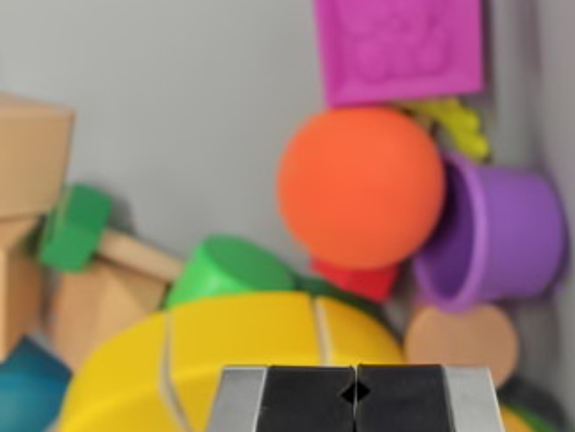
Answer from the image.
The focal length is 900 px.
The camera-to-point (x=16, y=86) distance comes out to 36.7 cm.
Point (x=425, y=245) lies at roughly 34.4 cm from the camera.
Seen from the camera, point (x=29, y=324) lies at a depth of 38.5 cm.
